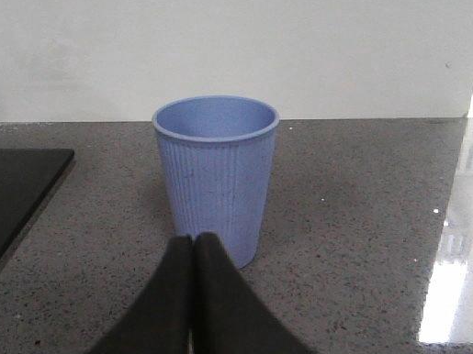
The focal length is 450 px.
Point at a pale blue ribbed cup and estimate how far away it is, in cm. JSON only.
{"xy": [216, 139], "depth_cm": 25.2}
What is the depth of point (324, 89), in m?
0.55
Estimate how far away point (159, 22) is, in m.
0.53
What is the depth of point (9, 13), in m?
0.53
